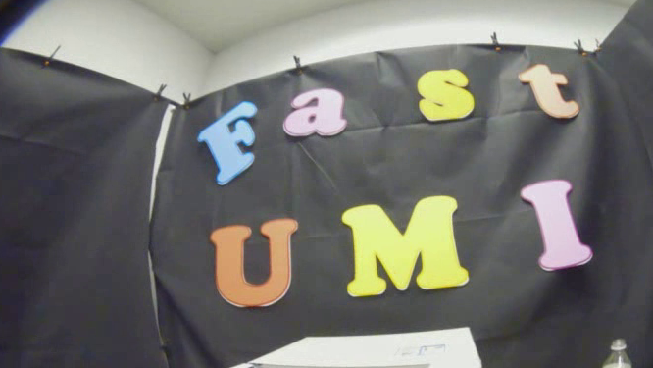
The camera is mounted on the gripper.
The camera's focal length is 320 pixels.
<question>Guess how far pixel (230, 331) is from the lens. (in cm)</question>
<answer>87.6 cm</answer>
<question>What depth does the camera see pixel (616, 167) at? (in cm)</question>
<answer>71.3 cm</answer>
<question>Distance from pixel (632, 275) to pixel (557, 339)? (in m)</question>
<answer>0.341 m</answer>
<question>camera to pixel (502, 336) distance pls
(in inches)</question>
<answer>26.3 in</answer>
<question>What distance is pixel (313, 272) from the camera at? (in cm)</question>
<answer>93.2 cm</answer>
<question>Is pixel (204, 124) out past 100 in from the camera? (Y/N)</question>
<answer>N</answer>
